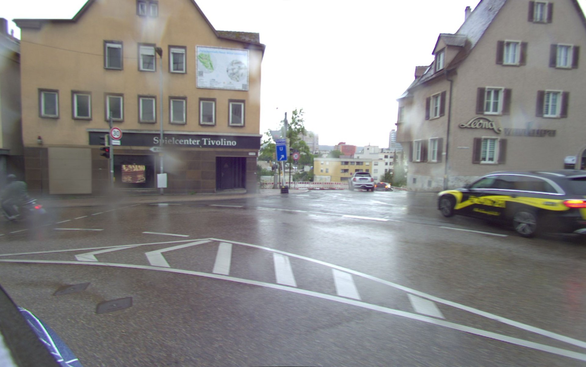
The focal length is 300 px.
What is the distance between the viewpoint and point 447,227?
26.1 feet

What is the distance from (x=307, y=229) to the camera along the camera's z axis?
26.7 ft

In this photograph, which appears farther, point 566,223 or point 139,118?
point 139,118

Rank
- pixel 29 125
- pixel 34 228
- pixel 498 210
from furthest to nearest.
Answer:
pixel 29 125 > pixel 34 228 > pixel 498 210

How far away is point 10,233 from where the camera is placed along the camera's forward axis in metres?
8.47

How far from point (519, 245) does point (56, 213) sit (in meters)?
12.7

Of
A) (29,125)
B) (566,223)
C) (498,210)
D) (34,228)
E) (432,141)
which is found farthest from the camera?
(432,141)

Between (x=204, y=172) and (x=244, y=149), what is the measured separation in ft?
9.23

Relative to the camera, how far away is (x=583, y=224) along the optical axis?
18.4ft

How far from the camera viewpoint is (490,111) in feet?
67.0

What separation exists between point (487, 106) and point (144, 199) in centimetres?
2233

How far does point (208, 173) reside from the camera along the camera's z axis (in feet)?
62.8

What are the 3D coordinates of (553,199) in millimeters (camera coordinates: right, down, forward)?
(5336, 327, 6137)

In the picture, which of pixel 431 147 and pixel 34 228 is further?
pixel 431 147

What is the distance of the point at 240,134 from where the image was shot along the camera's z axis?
62.7 ft

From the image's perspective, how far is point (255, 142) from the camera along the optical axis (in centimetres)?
1925

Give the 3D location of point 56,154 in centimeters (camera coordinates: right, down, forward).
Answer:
(-1354, -157, 1774)

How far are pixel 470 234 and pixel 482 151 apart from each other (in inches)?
646

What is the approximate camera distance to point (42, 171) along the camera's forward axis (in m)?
17.6

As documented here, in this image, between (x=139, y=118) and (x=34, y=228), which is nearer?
(x=34, y=228)

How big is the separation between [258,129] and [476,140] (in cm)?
1452

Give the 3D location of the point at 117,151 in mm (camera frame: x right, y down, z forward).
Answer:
(-10212, -1805, 18134)

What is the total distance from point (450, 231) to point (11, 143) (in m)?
23.1
